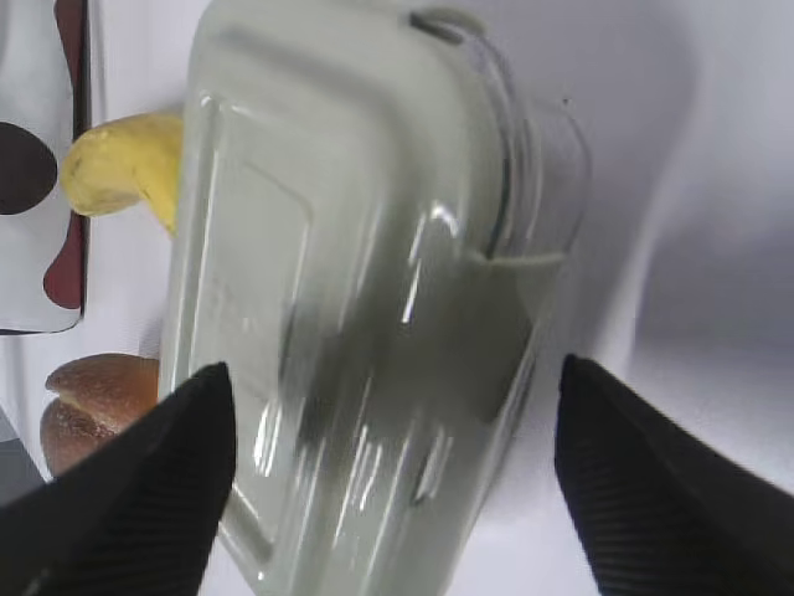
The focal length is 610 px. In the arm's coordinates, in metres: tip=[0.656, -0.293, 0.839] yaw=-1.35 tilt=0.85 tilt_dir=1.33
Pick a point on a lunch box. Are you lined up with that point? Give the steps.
Lunch box: at (349, 250)
Where the gripper would land, going straight down: (394, 403)
Error right in the image: about 0.000 m
Error up in the image: about 0.031 m
Image right, in the arm's axes = (cos(yaw), sin(yaw)) = (cos(-1.35), sin(-1.35)) = (0.219, -0.976)
Image up, in the arm's axes = (-sin(yaw), cos(yaw)) = (0.976, 0.219)
Move = error right * image right + error up * image up = 0.000 * (0.219, -0.976) + 0.031 * (0.976, 0.219) = (0.030, 0.007) m
Goal = tip + move = (0.656, -0.293) + (0.030, 0.007) = (0.686, -0.286) m
Length of the move = sqrt(0.030^2 + 0.007^2) = 0.031 m
Lined up (within 0.02 m)? 0.031 >= 0.02, so no
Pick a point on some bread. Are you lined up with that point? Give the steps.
Bread: at (92, 399)
Where the gripper would land, going straight down: (394, 403)
Error right in the image: about -0.199 m
Error up in the image: about -0.041 m
Image right, in the arm's axes = (cos(yaw), sin(yaw)) = (cos(-1.35), sin(-1.35)) = (0.219, -0.976)
Image up, in the arm's axes = (-sin(yaw), cos(yaw)) = (0.976, 0.219)
Move = error right * image right + error up * image up = -0.199 * (0.219, -0.976) + (-0.041) * (0.976, 0.219) = (-0.084, 0.185) m
Goal = tip + move = (0.656, -0.293) + (-0.084, 0.185) = (0.572, -0.108) m
Length of the move = sqrt((-0.084)^2 + 0.185^2) = 0.203 m
Lined up (within 0.02 m)? 0.203 >= 0.02, so no
